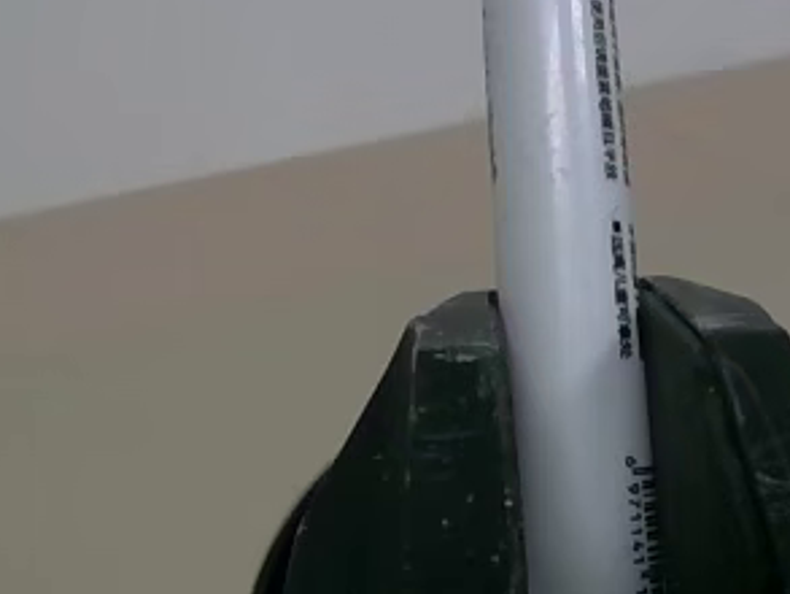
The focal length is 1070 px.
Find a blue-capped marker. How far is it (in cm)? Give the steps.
Position in the image: (551, 174)
Opposite edges: (497, 258), (634, 248)
Apparent size = sqrt((634 - 497)^2 + (258 - 248)^2) = 137 px
Real size: about 1.2 cm
Depth = focal length * real size / apparent size = 1070 * 1.2 / 137 = 9.4 cm
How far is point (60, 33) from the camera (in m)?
0.54
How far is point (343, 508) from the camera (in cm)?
6.8
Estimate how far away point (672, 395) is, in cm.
8.2
